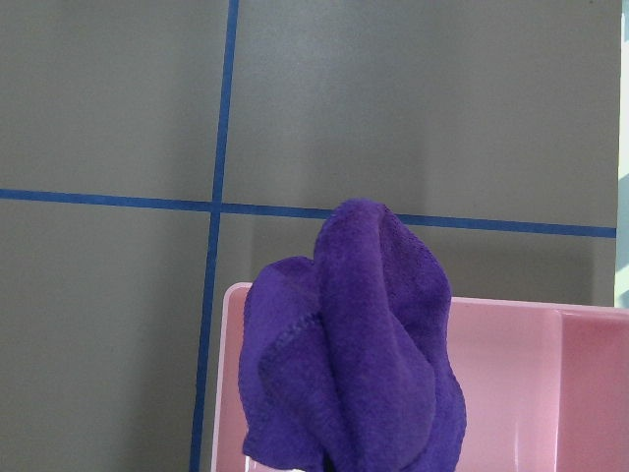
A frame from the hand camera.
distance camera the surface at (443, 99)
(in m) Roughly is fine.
Its depth is about 0.47 metres.

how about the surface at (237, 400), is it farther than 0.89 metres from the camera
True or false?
false

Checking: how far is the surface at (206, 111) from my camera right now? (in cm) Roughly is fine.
Its depth is about 47 centimetres.

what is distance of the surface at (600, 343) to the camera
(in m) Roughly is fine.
Roughly 0.39 metres.

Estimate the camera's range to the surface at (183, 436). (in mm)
It's about 456 millimetres away.

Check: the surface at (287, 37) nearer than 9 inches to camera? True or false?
false

